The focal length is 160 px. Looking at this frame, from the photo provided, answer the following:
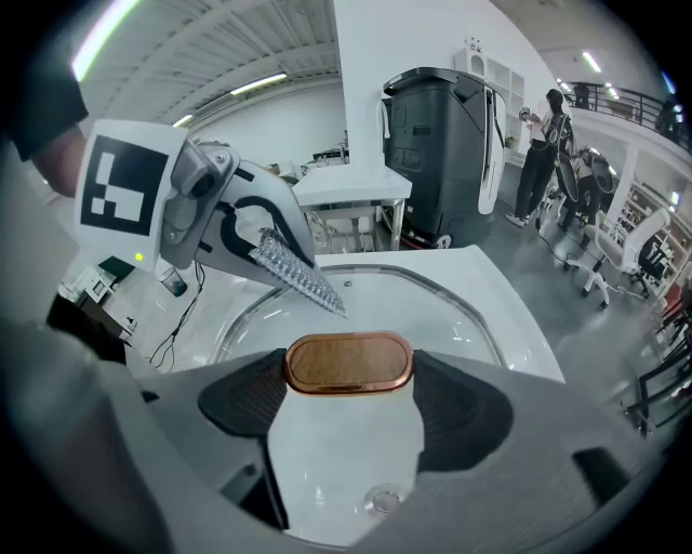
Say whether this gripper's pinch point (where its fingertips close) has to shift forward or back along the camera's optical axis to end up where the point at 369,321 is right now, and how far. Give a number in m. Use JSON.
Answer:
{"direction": "forward", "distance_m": 0.078}

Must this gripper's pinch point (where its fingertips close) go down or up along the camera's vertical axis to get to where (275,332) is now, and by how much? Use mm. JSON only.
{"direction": "down", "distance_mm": 22}

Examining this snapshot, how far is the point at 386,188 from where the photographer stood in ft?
1.758

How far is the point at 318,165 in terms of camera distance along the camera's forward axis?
132.5cm

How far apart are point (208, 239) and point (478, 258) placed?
35.9 centimetres

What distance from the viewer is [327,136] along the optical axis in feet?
11.351

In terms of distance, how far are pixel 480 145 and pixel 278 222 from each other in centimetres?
110.1

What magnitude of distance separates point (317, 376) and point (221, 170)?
0.473 ft

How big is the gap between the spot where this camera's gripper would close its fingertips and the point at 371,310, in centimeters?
9.5

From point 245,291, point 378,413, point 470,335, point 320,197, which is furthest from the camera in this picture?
point 320,197

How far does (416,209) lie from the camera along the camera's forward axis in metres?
0.938

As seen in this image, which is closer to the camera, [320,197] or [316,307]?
[316,307]

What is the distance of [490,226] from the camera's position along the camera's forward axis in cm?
98.3

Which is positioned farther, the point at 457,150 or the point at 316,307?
the point at 457,150

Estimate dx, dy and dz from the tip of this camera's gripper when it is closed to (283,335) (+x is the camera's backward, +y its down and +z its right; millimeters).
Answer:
(-68, 24, -70)

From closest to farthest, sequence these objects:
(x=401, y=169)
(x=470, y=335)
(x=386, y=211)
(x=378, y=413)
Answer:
(x=378, y=413)
(x=470, y=335)
(x=401, y=169)
(x=386, y=211)

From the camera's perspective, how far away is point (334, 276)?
22.8 cm

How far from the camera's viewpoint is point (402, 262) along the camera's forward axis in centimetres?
24.7

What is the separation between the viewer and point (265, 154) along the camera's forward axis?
3575 millimetres

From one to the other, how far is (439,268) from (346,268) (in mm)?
142

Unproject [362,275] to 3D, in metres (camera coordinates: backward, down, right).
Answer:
(-0.230, 0.008, 0.019)

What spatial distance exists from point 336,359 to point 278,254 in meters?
0.086

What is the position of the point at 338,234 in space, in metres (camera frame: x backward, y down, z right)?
(-1.517, -0.340, -0.102)

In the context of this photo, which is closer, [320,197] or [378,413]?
[378,413]

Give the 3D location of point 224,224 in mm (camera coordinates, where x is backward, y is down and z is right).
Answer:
(-110, -37, -102)

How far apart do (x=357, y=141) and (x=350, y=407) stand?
1412 millimetres

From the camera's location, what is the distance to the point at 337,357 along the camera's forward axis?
0.084 meters
